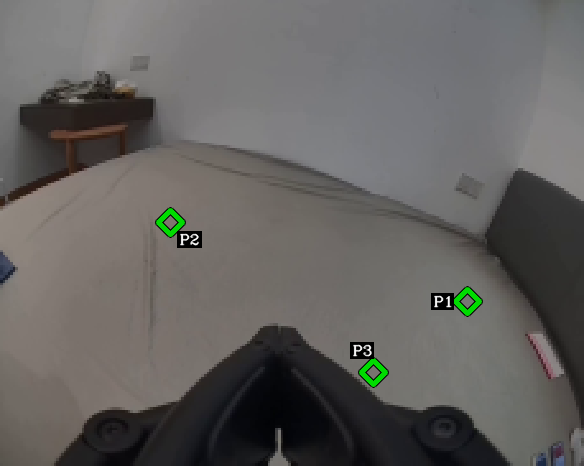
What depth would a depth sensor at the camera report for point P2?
Somewhere near 58.4 centimeters.
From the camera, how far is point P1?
Maybe 61.4 centimeters.
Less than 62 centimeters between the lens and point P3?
Yes.
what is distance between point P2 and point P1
It's about 90.7 centimeters.
